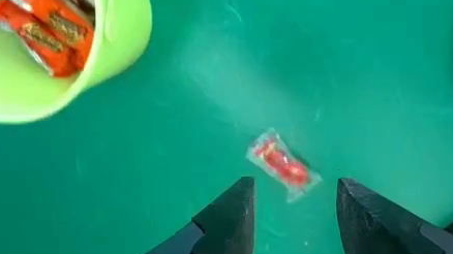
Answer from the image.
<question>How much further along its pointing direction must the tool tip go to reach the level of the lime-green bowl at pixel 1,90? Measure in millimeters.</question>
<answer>Approximately 143 millimeters.</answer>
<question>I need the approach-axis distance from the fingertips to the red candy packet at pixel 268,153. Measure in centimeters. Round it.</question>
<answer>Approximately 21 centimeters.</answer>
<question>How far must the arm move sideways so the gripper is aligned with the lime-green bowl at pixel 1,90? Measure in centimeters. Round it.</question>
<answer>21 centimeters left.</answer>
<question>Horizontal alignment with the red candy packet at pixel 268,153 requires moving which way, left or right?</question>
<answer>Left.</answer>
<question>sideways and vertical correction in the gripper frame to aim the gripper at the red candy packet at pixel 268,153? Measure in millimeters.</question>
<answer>14 millimeters left and 71 millimeters down.</answer>
